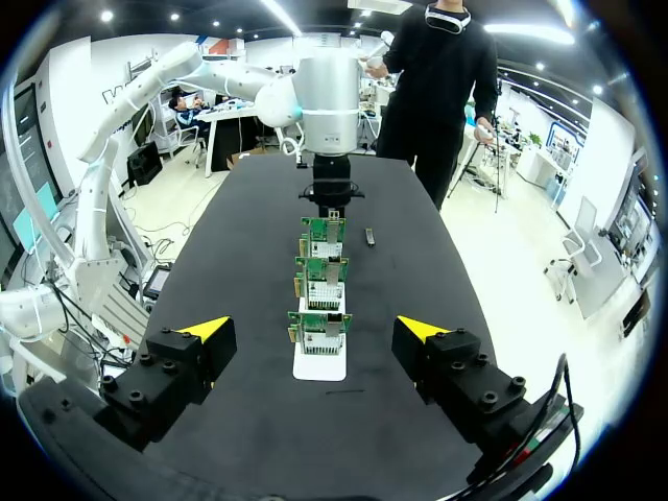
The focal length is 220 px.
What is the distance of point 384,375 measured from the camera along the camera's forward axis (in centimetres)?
28.6

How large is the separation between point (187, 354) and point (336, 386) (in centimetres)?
28.2

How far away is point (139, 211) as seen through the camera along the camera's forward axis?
190.5cm

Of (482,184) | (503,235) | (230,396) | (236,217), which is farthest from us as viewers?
(482,184)

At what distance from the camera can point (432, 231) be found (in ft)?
1.68

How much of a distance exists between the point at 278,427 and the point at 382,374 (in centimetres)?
17.7

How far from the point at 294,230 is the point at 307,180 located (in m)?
0.23

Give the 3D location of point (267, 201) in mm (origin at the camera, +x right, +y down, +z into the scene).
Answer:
(-150, -117, 593)

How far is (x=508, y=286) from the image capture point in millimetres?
1275

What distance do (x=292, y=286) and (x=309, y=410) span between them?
0.23 m

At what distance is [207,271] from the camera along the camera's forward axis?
425mm

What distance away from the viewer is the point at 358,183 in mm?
658

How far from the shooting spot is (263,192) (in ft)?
2.05

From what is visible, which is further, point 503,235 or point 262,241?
point 503,235

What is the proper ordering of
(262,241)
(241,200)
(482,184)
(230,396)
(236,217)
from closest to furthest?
1. (230,396)
2. (262,241)
3. (236,217)
4. (241,200)
5. (482,184)

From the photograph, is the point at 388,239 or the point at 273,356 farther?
the point at 388,239

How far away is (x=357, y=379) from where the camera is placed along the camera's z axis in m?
0.28

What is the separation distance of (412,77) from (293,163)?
25.73 inches

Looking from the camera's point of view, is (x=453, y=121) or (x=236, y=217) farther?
(x=453, y=121)

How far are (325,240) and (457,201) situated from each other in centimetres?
227.7

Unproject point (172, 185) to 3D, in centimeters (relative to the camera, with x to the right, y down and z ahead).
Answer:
(-186.2, -73.8, 223.1)

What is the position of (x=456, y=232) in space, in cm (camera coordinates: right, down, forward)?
(119.2, -10.6, 169.5)

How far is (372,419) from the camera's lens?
0.782 feet
